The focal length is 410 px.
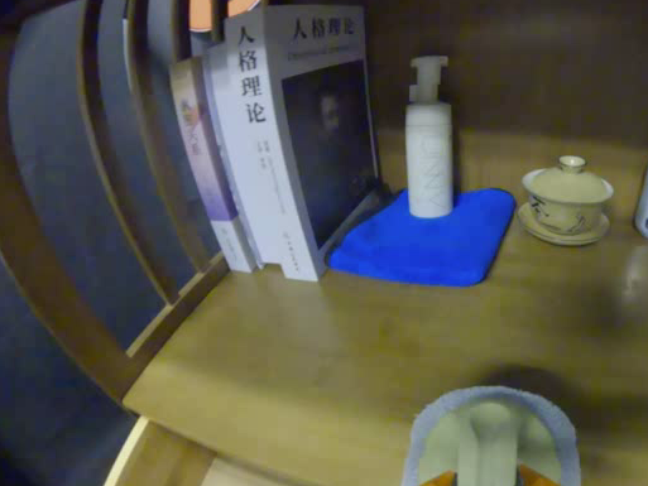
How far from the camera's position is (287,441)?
0.713 feet

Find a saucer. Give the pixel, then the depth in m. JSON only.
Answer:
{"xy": [565, 240], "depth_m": 0.309}

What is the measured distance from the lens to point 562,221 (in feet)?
0.999

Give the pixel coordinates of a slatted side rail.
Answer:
(105, 168)

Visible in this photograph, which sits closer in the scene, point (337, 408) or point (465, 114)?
point (337, 408)

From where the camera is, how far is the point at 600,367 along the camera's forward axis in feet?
0.647

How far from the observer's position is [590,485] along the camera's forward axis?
0.437 feet

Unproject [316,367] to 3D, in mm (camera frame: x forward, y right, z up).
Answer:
(265, -9, -94)

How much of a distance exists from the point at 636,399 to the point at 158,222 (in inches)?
15.35

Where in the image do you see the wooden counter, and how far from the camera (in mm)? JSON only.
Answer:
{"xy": [379, 356], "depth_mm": 260}

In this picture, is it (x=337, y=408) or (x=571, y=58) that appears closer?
(x=337, y=408)

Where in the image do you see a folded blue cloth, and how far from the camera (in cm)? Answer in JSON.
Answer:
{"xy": [427, 239], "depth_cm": 34.7}

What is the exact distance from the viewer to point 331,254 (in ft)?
1.192

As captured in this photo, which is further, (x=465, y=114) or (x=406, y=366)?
(x=465, y=114)

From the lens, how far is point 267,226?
0.352 m

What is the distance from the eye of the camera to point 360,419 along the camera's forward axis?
218mm

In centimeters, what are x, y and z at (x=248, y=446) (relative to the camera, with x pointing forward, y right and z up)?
(22.1, -5.9, -13.5)

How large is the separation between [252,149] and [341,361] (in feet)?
0.626

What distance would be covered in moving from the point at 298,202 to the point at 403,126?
6.61 inches

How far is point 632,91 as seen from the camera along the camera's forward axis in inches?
10.65

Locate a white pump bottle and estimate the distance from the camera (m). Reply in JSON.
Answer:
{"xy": [430, 149], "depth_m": 0.365}

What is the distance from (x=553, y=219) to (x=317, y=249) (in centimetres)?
20.6
